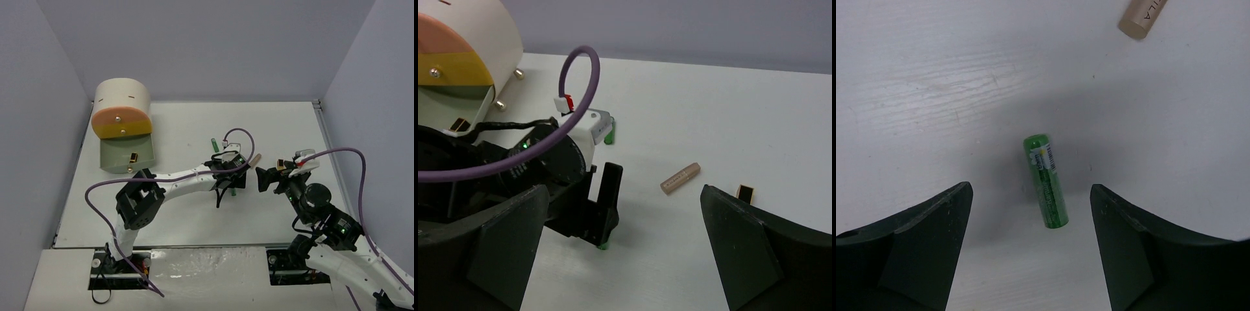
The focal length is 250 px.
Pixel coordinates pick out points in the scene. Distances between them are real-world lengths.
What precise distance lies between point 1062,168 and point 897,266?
132 mm

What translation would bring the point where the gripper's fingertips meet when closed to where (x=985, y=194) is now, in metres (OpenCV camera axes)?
(-0.035, 0.008, 0.038)

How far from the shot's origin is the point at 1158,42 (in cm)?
17.8

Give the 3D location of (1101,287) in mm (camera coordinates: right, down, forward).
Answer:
(53, 111, 217)

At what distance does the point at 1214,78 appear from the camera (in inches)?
7.44

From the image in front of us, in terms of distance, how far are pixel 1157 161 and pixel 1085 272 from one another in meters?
0.108

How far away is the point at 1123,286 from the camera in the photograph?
94 millimetres

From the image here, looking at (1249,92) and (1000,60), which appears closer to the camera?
(1000,60)

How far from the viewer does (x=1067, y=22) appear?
0.169m

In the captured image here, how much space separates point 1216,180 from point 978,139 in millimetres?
194

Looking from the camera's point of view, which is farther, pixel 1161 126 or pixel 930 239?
pixel 1161 126

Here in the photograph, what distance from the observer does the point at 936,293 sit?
102mm

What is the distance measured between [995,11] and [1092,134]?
0.105 meters

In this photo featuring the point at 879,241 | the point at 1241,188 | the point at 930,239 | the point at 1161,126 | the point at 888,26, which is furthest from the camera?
the point at 1241,188

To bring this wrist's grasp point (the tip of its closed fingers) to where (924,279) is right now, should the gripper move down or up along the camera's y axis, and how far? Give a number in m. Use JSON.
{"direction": "down", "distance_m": 0.026}

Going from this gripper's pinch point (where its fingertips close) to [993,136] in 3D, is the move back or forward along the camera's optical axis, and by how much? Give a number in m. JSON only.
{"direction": "forward", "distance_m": 0.030}

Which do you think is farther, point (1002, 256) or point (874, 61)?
point (1002, 256)

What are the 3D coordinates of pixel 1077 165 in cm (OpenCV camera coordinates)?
(2.8, 0.4, 19.1)

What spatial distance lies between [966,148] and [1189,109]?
0.169m

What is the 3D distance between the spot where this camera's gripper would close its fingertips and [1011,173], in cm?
4.1

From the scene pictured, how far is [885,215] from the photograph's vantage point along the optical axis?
0.597ft

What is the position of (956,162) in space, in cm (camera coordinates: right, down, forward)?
(-6.0, 0.2, 18.0)

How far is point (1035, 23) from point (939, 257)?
0.492 ft

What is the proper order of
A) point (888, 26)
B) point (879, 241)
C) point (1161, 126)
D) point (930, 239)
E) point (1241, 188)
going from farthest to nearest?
point (1241, 188) > point (1161, 126) > point (888, 26) > point (930, 239) > point (879, 241)

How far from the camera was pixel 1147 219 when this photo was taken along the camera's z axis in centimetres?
9.0

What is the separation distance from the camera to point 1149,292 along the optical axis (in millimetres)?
72

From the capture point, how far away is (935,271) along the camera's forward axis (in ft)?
0.328
